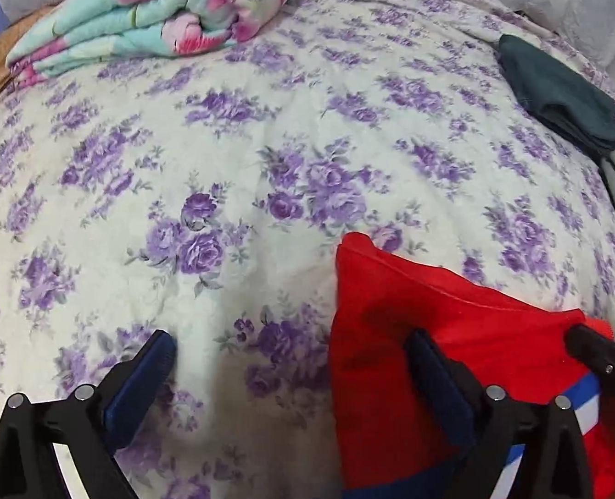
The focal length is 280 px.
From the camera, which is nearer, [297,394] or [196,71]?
[297,394]

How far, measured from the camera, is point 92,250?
118 millimetres

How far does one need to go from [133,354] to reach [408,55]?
16.06 inches

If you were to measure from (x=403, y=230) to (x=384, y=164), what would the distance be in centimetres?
5.0

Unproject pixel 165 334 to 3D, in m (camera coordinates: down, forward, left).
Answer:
(0.033, 0.097, 0.055)

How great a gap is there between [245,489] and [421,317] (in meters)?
0.10

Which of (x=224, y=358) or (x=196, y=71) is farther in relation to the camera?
(x=196, y=71)

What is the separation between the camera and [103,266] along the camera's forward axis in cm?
11.4

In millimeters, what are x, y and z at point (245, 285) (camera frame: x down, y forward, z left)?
(16, 125, 28)

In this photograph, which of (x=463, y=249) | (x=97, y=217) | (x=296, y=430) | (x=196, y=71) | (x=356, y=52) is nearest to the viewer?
(x=296, y=430)

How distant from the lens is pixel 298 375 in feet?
0.37

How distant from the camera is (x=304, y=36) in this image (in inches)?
10.86

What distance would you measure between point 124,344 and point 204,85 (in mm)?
190

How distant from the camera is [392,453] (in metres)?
0.08

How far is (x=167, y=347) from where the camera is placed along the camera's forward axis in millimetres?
95

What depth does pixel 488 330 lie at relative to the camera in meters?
0.12

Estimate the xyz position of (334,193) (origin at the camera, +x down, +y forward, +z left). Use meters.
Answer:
(-0.032, 0.159, -0.016)

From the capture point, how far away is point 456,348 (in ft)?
0.39

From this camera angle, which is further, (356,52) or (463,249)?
(356,52)

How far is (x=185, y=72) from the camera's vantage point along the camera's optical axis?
196 millimetres

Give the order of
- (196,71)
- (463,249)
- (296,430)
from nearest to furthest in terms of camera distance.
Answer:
(296,430), (463,249), (196,71)

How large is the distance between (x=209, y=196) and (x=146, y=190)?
3.8 centimetres

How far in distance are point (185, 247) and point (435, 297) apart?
0.378 feet
